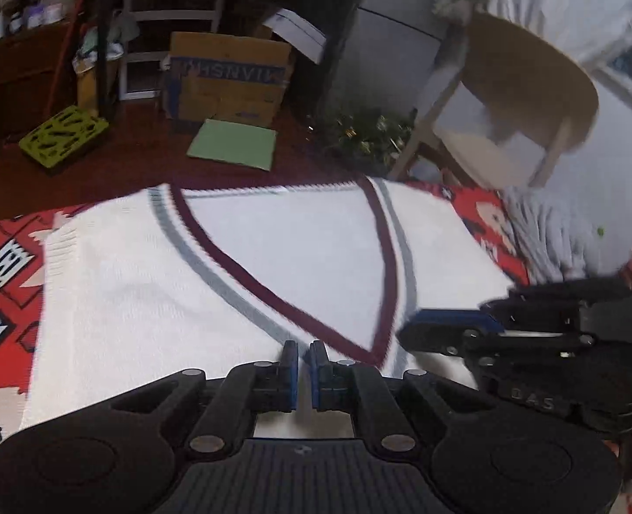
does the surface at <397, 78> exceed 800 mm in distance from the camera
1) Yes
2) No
1) Yes
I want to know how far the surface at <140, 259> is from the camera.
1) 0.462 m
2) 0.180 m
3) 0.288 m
2) 0.180 m
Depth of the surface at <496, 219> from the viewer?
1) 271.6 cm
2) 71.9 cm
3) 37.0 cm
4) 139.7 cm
3) 37.0 cm
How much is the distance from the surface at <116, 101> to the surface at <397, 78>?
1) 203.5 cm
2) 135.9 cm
2) 135.9 cm
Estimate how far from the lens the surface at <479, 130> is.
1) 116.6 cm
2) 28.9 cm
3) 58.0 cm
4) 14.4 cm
3) 58.0 cm
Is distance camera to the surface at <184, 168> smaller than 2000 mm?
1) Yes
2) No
1) Yes
